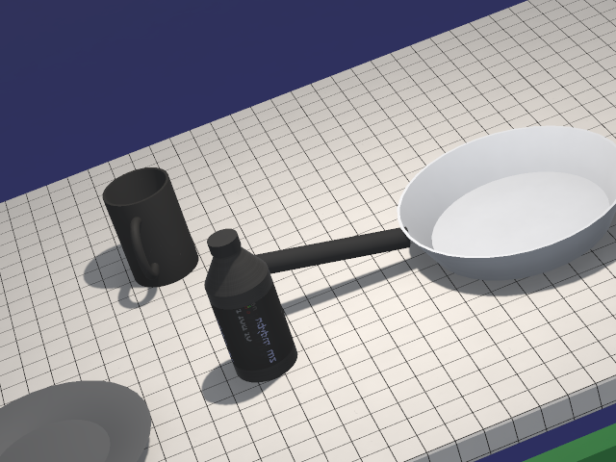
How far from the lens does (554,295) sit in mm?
1666

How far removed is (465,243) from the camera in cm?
177.5

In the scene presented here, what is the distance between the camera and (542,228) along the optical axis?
1760mm

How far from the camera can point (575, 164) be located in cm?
182.6

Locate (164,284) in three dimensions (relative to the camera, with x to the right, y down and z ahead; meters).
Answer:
(-0.156, 0.058, 1.873)

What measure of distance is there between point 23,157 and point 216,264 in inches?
95.54

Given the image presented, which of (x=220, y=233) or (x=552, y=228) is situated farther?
(x=552, y=228)

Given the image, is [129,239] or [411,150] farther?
[411,150]

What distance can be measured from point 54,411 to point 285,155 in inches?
18.84

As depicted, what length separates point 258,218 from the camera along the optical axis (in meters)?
1.938

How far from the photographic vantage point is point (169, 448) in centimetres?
163.1

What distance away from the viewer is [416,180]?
1.829m

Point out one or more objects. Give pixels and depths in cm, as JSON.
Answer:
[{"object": "bottle", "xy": [247, 310], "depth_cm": 163.4}, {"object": "pan", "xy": [494, 207], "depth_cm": 181.8}]

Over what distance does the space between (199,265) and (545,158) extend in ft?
1.284

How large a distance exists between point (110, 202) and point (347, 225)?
0.846 ft

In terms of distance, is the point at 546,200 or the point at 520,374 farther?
the point at 546,200

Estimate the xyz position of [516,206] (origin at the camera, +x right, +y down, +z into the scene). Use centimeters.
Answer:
(21.8, -2.6, 180.7)

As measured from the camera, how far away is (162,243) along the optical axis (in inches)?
72.77
